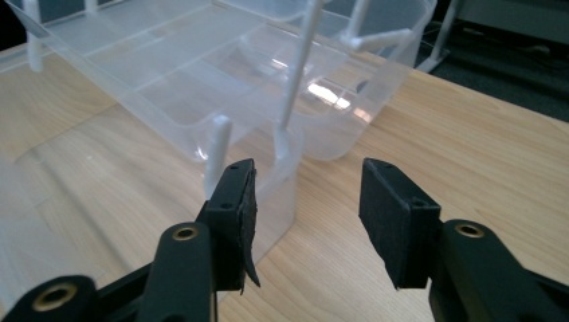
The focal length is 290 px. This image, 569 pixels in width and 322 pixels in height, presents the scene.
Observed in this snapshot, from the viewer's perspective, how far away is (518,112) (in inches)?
14.35

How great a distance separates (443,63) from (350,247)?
169.1 centimetres

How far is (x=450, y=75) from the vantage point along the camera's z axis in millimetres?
1523

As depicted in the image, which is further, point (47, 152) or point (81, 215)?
point (47, 152)

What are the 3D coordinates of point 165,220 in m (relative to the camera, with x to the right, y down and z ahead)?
(-0.114, 0.058, 0.281)

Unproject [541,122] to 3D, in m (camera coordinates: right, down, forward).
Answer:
(0.311, -0.046, 0.350)

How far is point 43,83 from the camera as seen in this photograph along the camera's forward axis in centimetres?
44.7

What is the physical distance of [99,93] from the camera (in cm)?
42.3

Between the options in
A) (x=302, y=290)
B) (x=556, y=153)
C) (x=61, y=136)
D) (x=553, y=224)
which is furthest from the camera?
(x=61, y=136)

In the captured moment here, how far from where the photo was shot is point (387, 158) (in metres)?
0.321

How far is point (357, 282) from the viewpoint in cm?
23.5

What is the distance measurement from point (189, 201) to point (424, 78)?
36.1 cm

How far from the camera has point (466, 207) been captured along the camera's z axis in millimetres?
277

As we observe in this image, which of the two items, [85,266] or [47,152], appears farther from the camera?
[47,152]

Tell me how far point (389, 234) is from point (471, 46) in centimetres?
207.4

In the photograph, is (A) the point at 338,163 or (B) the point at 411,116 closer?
(A) the point at 338,163

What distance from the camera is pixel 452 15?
138.7cm

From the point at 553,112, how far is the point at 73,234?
70.11 inches

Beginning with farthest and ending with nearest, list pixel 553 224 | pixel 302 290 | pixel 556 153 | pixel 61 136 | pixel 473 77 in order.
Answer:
pixel 473 77, pixel 61 136, pixel 556 153, pixel 553 224, pixel 302 290

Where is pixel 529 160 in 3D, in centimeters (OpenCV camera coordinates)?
(26.5, -0.1, 31.2)

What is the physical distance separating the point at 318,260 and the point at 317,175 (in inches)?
3.68

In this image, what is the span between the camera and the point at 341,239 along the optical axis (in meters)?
0.260

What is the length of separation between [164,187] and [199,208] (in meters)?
0.051
